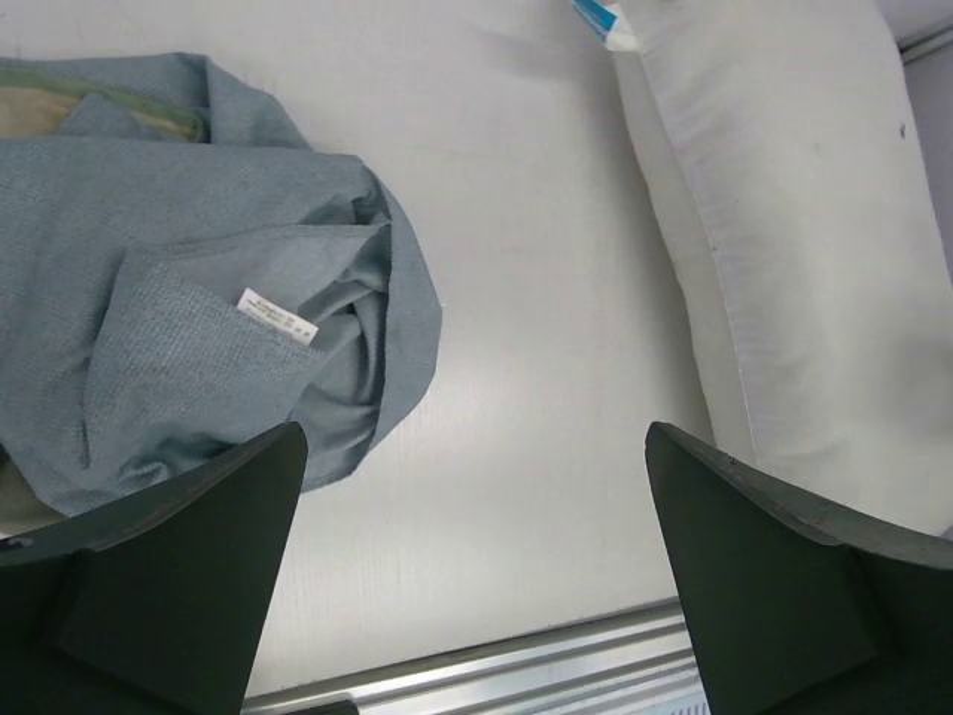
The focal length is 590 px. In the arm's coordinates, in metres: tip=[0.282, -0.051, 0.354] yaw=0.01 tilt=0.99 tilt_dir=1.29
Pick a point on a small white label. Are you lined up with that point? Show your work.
Small white label: at (253, 304)
Going straight down, the gripper lands at: (309, 404)
Error right in the image ≈ -0.045 m
Error up in the image ≈ 0.059 m
Image right, in the arm's axes = (cos(yaw), sin(yaw)) = (cos(0.01), sin(0.01)) = (1.000, 0.010)
Image up, in the arm's axes = (-sin(yaw), cos(yaw)) = (-0.010, 1.000)
Move = error right × image right + error up × image up = -0.045 × (1.000, 0.010) + 0.059 × (-0.010, 1.000) = (-0.046, 0.059) m
Goal = tip + move = (0.282, -0.051) + (-0.046, 0.059) = (0.236, 0.008) m
Length of the move = √((-0.046)² + 0.059²) = 0.075 m
Lined up (within 0.02 m)? 0.075 ≥ 0.02, so no
